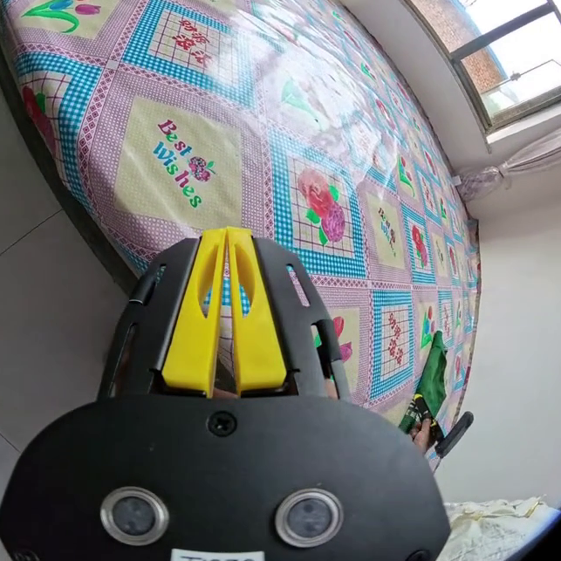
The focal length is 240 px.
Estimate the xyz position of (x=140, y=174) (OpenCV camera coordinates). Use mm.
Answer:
(-164, -124, 239)

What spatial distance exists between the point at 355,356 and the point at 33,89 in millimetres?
709

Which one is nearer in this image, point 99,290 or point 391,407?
point 391,407

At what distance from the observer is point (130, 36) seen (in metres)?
0.208

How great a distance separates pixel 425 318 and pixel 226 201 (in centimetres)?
75.0

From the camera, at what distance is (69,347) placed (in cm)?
68.9

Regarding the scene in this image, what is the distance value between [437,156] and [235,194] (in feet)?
5.675

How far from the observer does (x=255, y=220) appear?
0.341 meters

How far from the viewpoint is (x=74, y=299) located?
71.7 centimetres

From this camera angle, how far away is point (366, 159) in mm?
605

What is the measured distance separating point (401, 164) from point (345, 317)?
2.236ft

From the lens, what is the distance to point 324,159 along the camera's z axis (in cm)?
46.7

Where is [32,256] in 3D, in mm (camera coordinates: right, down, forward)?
(-907, -46, 601)

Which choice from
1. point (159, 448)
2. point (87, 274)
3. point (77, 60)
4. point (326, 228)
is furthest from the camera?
point (87, 274)

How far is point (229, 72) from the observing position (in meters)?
0.329

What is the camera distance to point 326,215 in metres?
0.446

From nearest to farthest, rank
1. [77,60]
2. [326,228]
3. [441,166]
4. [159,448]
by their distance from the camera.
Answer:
[159,448] → [77,60] → [326,228] → [441,166]

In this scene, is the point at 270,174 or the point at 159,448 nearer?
the point at 159,448

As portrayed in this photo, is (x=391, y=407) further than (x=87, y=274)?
No

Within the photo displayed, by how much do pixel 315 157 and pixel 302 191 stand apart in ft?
0.331

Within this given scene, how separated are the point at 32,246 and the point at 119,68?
826mm

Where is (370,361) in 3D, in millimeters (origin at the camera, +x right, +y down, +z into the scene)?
(197, 178, 514)

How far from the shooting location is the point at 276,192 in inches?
14.55
